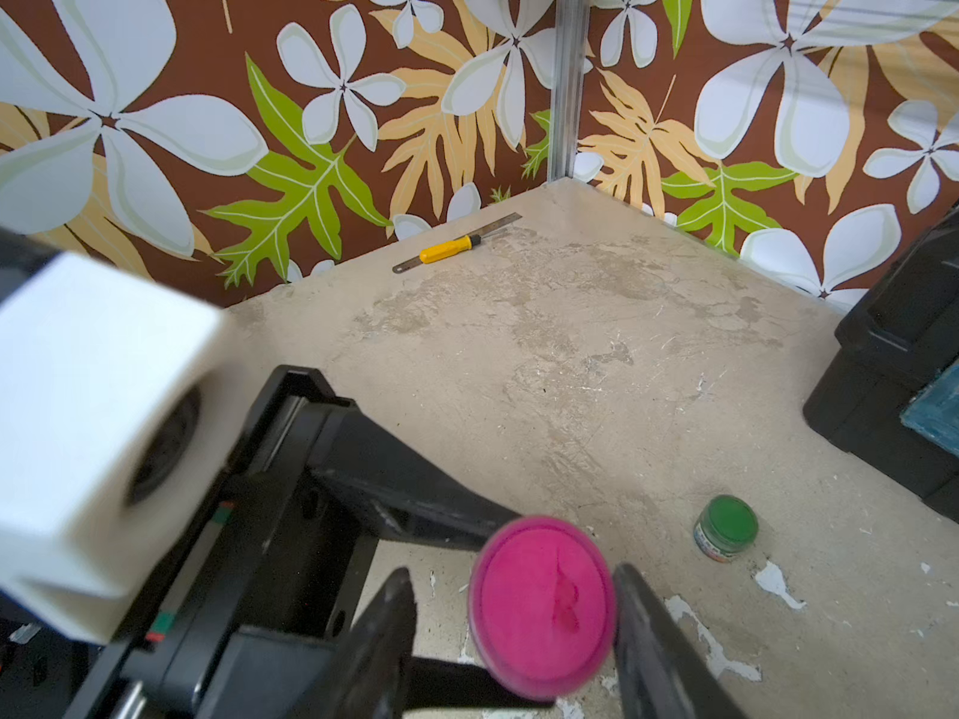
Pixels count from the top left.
Side to side, the width of the lid is about 3.3cm.
